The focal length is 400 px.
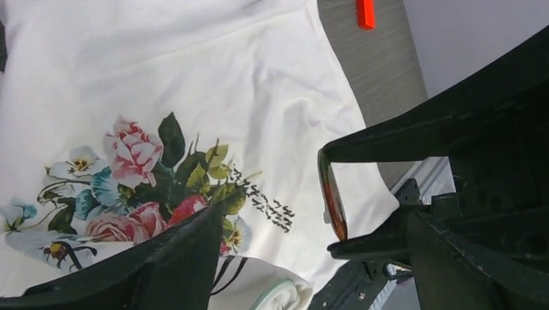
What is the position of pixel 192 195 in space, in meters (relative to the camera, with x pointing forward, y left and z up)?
(0.367, 0.072, -0.037)

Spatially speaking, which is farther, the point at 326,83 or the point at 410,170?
the point at 410,170

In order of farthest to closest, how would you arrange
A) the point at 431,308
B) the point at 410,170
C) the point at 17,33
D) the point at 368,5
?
the point at 410,170 → the point at 368,5 → the point at 17,33 → the point at 431,308

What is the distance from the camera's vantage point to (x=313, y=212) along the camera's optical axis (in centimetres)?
47.6

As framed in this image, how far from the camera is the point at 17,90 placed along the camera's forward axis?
0.27m

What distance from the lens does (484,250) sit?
93 millimetres

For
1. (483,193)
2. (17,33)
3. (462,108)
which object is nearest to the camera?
(462,108)

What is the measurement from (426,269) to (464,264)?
0.03m

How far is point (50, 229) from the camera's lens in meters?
0.28

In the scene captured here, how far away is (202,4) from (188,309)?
13.36 inches

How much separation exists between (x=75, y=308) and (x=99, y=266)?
3.1cm

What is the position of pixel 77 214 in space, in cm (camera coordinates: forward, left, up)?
(29.6, 13.7, -4.3)

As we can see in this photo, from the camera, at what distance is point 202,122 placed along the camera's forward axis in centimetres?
38.1

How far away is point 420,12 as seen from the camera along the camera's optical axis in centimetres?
71.9

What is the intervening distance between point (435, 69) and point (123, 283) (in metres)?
0.77

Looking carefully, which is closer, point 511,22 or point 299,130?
point 299,130

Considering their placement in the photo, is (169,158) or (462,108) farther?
(169,158)

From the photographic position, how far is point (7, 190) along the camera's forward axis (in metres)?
0.27

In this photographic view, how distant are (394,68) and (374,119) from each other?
12.4 centimetres

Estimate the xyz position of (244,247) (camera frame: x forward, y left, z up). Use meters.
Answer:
(0.395, 0.028, -0.092)

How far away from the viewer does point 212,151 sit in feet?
1.26

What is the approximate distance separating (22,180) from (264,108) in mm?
232

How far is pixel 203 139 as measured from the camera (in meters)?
0.38
